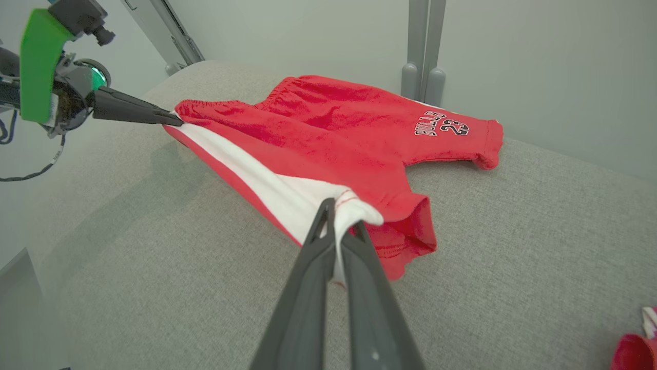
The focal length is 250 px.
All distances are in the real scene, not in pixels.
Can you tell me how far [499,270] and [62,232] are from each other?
56.9 centimetres

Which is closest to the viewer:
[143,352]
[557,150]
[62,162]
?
[143,352]

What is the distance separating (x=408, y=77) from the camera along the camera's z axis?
64.1 cm

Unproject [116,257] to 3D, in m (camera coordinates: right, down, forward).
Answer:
(-0.264, 0.091, 0.307)

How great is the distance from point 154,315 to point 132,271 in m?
0.070

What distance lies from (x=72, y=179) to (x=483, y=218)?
62.9cm

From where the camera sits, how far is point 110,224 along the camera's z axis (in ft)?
1.112

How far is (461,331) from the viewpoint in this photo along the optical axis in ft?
0.625

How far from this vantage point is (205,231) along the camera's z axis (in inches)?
11.37

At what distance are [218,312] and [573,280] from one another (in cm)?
30.7

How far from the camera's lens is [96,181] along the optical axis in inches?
15.78

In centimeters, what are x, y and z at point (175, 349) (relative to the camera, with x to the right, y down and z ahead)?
(-14.3, 15.5, 23.0)

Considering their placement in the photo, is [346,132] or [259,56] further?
[259,56]

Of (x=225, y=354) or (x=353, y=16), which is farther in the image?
(x=353, y=16)

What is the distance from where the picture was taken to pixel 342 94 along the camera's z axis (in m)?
0.341

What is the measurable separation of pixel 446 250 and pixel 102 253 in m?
0.410

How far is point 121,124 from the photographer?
49.1 cm

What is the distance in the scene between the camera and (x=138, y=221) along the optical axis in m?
0.327

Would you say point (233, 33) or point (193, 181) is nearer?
point (193, 181)

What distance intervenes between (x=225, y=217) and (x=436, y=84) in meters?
0.573

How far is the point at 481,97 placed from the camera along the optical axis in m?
0.575

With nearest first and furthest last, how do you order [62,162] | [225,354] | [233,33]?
[225,354], [62,162], [233,33]

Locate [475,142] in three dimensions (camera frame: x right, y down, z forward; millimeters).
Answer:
(158, -45, 270)
